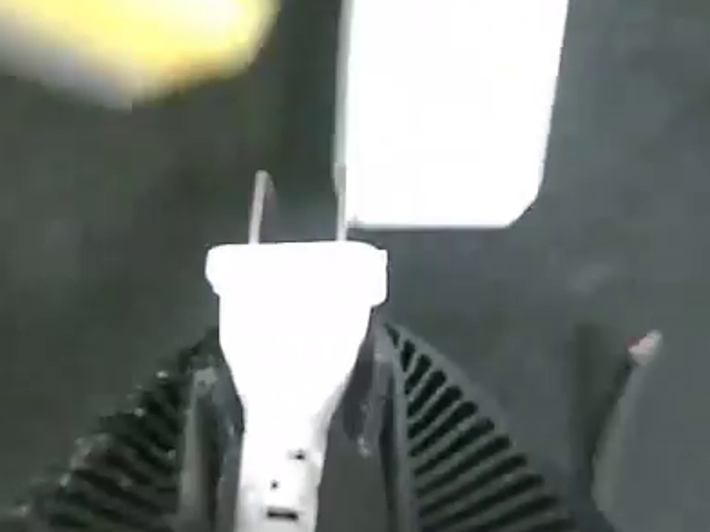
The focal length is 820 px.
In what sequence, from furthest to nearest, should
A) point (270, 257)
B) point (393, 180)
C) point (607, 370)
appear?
point (607, 370) > point (393, 180) > point (270, 257)

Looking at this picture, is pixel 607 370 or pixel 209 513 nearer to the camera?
pixel 209 513

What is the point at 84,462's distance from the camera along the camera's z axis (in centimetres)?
9.8

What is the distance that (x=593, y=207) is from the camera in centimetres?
16.4

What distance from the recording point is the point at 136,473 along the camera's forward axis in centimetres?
9.7

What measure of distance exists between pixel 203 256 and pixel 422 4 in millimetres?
64

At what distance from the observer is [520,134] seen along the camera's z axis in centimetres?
13.6

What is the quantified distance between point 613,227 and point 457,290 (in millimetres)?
34

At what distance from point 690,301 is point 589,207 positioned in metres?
0.035

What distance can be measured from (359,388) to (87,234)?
6.5cm

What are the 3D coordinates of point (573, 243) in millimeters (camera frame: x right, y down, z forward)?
(44, -5, 167)

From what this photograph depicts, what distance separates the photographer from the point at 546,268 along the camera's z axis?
0.556 feet

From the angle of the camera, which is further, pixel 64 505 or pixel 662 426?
pixel 662 426

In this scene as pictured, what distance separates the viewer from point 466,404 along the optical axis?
0.363 ft

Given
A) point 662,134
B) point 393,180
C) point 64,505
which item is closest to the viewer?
point 64,505

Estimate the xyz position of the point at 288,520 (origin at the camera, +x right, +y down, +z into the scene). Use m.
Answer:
(-0.009, 0.036, 0.117)

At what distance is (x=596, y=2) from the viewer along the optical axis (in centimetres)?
14.4

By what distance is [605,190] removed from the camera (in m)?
0.163

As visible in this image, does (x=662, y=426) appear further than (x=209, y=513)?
Yes

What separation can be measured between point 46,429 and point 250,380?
7.6 centimetres

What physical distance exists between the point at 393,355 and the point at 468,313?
5.4cm

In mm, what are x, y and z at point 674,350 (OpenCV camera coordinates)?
(71, 19, 184)

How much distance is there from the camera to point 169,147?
5.79 inches
